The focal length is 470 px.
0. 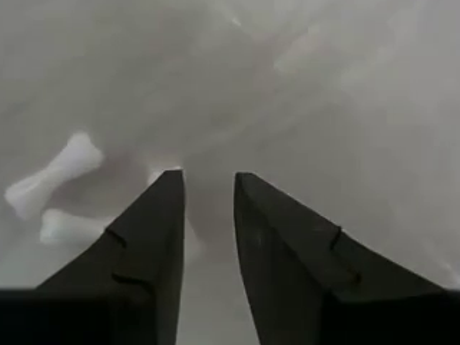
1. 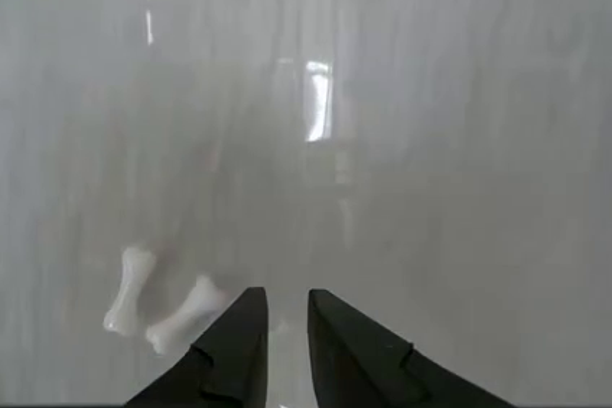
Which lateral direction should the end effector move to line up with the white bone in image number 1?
left

